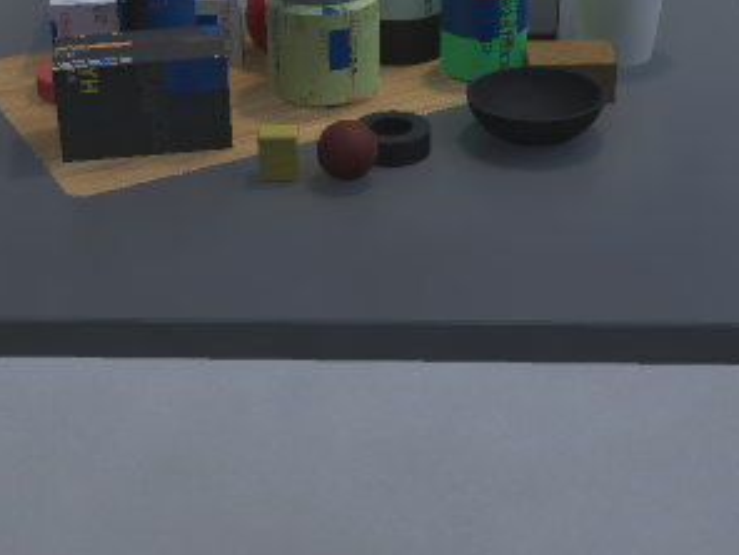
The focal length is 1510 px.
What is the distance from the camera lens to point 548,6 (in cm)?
132.9

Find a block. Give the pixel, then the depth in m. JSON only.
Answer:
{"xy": [278, 153], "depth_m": 1.051}

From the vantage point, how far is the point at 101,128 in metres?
1.085

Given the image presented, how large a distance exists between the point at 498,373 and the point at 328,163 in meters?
1.373

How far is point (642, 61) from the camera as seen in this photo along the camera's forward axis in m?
1.231

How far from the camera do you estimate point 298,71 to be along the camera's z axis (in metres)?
1.150

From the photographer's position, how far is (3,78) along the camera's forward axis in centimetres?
123.8

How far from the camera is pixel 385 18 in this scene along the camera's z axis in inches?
48.03

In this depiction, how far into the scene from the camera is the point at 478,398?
7.602ft

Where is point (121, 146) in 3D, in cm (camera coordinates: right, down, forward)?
(-18.2, -9.6, 109.5)

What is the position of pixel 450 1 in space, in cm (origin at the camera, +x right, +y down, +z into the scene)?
(6.3, -21.4, 117.5)

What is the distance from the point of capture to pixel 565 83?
1.140 metres
